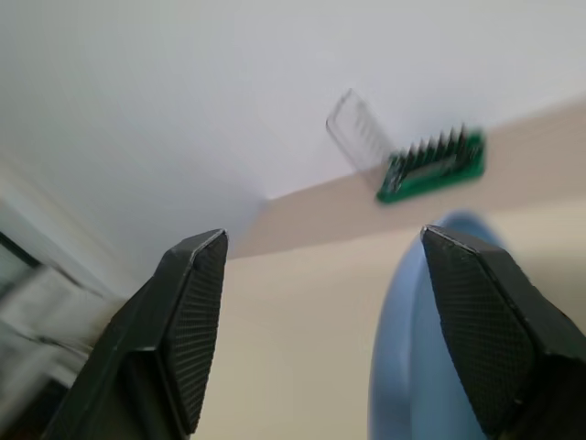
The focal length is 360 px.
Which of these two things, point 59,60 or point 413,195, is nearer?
point 413,195

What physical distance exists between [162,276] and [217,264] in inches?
0.84

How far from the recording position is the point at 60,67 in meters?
0.840

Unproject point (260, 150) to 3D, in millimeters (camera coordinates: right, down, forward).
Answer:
(-59, -147, 768)

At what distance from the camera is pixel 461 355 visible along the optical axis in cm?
8.0

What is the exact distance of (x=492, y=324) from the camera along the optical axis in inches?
2.68

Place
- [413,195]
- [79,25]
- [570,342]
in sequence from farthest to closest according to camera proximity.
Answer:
[79,25] > [413,195] > [570,342]

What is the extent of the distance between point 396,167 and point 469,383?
0.525 m

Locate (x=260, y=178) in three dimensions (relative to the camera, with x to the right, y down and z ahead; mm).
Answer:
(-63, -95, 822)

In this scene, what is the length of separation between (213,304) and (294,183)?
28.14 inches

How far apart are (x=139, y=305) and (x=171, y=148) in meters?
0.866

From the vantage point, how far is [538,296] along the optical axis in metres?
0.064

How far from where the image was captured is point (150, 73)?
761mm

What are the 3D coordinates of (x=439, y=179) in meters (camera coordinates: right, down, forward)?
(0.206, -0.055, 0.489)

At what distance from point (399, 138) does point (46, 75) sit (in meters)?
0.855

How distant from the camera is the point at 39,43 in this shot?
82.0 centimetres

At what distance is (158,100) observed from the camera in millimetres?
791

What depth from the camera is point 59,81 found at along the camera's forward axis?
2.854ft

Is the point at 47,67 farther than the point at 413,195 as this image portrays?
Yes

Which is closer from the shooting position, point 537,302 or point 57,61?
point 537,302

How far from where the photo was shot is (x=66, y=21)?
0.760 meters

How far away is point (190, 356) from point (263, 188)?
0.778m

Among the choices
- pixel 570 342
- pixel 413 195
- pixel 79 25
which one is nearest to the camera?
pixel 570 342
